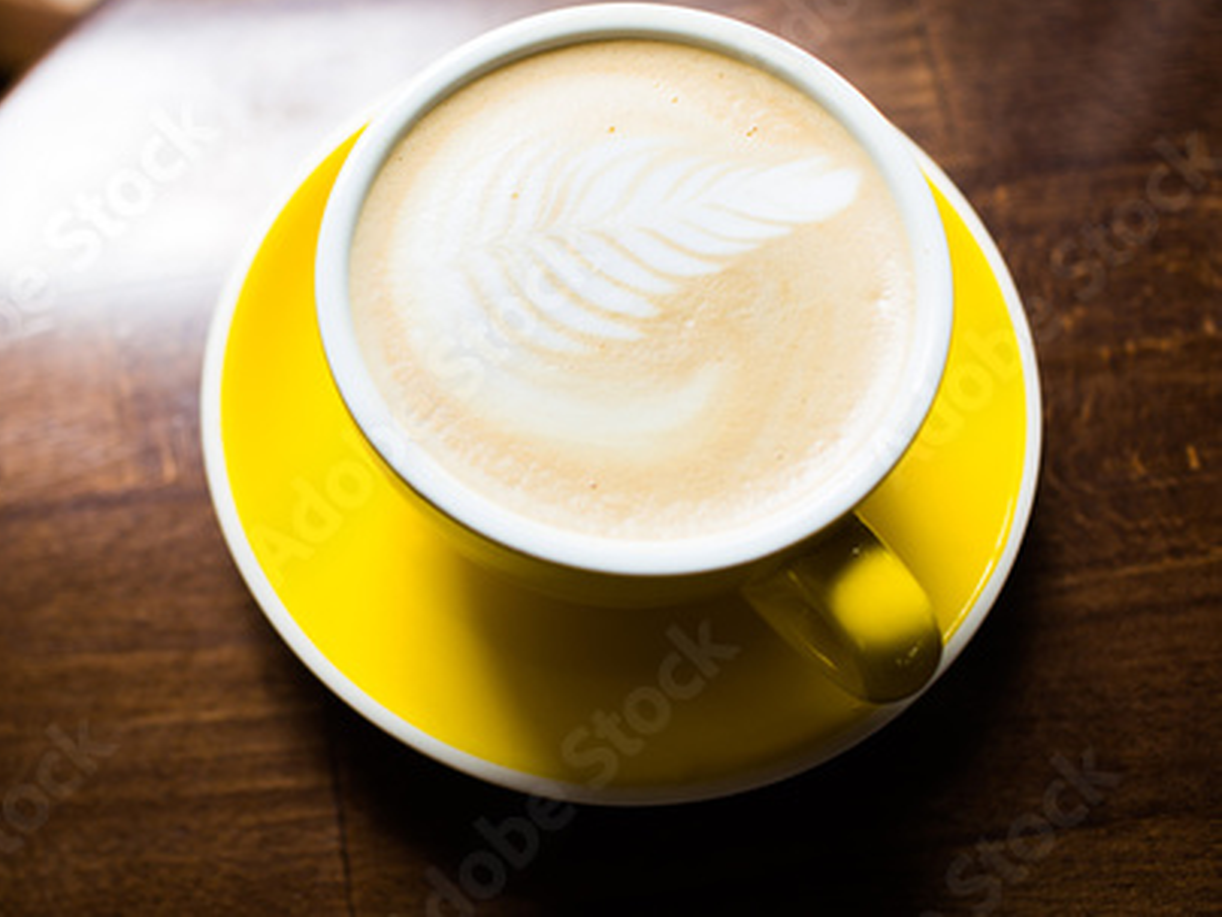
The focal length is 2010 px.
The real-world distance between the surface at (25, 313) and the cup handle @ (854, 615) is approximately 18 centimetres.
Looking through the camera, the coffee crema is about 34 centimetres away.
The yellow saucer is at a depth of 37 centimetres.
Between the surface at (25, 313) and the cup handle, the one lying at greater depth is the surface at (25, 313).
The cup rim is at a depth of 33 centimetres.
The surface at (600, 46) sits 36 centimetres from the camera.
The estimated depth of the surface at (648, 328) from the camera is 34 centimetres.
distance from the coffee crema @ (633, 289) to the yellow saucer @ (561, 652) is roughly 7 centimetres
